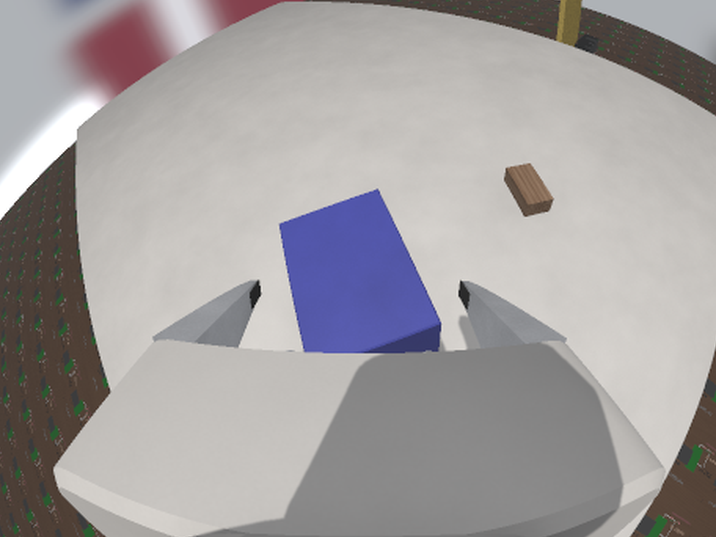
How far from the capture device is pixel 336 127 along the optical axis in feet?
1.130

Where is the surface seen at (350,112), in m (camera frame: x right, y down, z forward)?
(-0.009, -0.180, 0.357)

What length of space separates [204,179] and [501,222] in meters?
0.312

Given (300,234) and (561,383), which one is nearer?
(561,383)

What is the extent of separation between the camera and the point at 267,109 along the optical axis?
0.401m

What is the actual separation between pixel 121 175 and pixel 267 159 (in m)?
0.273

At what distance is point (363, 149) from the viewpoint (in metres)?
0.315

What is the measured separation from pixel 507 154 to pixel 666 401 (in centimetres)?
25.0

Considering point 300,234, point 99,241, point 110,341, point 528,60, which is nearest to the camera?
point 300,234

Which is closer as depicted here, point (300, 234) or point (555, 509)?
point (555, 509)

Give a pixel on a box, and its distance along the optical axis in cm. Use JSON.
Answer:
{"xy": [357, 281], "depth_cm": 15.5}

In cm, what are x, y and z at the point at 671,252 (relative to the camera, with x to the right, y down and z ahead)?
(26.0, -0.4, 19.1)

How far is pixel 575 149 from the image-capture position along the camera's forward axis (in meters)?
0.265

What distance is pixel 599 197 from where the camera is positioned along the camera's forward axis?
23.3 centimetres

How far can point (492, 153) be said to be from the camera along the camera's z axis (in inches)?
11.10

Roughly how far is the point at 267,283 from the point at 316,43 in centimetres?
49.6

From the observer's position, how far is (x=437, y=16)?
0.505 m

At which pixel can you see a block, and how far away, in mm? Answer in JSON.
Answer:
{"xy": [528, 189], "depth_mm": 235}

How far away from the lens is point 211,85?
50.4cm
